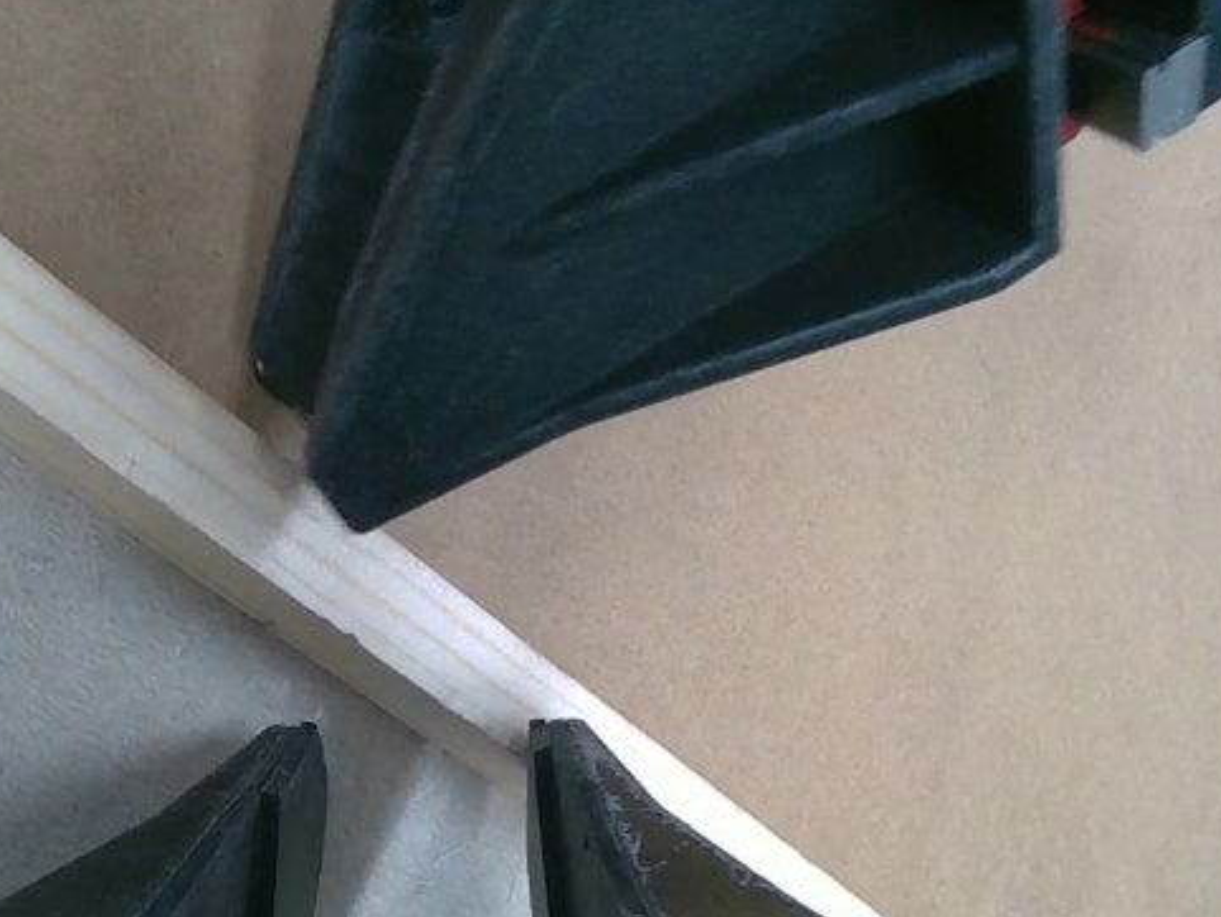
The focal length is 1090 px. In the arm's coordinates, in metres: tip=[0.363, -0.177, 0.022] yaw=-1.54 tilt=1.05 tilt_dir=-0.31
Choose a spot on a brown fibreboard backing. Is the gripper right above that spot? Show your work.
Brown fibreboard backing: pixel (933, 568)
Where the gripper would land: (382, 746)
Offset right in the picture ≈ 0.125 m
Offset up in the picture ≈ 0.034 m
Picture right, in the arm's axes = (cos(yaw), sin(yaw)) = (cos(-1.54), sin(-1.54)) = (0.031, -1.000)
Picture up, in the arm's axes = (-sin(yaw), cos(yaw)) = (1.000, 0.031)
Move = offset right · picture right + offset up · picture up = 0.125 · (0.031, -1.000) + 0.034 · (1.000, 0.031) = (0.038, -0.124) m
New position = tip + move = (0.363, -0.177) + (0.038, -0.124) = (0.401, -0.301) m
Distance to move = √(0.038² + (-0.124)²) = 0.130 m
Lined up (within 0.02 m)? 0.130 ≥ 0.02, so no
